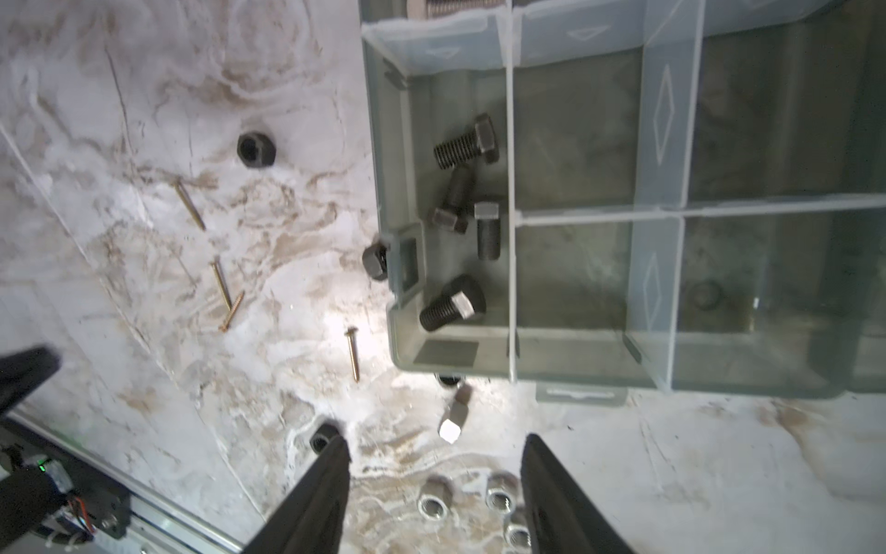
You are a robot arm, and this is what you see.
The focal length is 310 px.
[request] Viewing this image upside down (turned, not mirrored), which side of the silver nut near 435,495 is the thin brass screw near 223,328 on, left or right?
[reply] right
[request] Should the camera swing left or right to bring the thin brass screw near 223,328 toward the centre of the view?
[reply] left
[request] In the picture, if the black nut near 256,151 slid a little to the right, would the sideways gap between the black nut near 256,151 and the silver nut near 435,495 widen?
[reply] no
